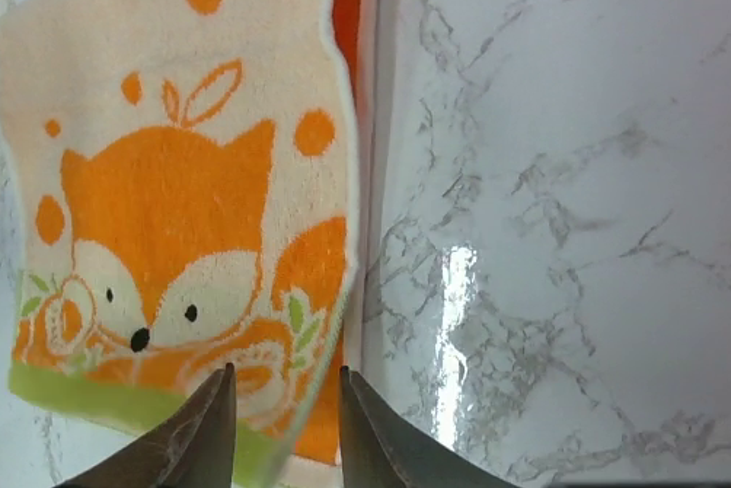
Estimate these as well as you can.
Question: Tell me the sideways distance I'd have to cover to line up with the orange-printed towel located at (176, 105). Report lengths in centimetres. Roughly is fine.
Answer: Left by 5 centimetres.

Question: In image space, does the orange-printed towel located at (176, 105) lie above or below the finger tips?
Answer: Above.

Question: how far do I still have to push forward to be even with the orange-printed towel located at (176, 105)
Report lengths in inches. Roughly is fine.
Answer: 6 inches.

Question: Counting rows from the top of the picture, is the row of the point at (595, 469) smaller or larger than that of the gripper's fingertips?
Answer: Larger.

